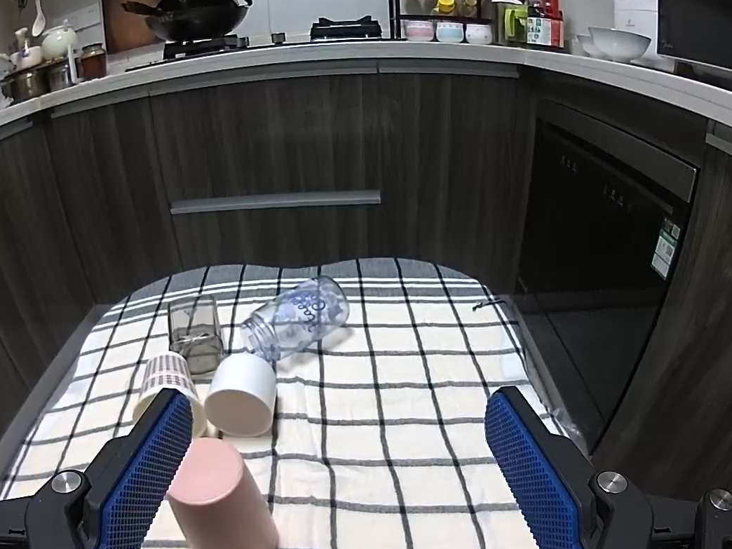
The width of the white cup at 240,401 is 6.3 centimetres.
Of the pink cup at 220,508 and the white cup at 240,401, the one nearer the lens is the pink cup.
